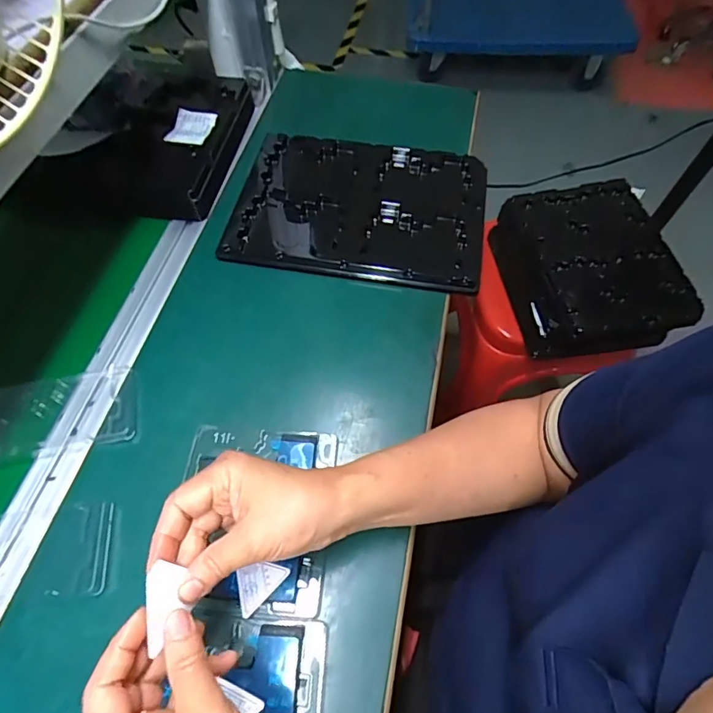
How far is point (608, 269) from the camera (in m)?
0.730
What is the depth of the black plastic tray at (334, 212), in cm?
57.6
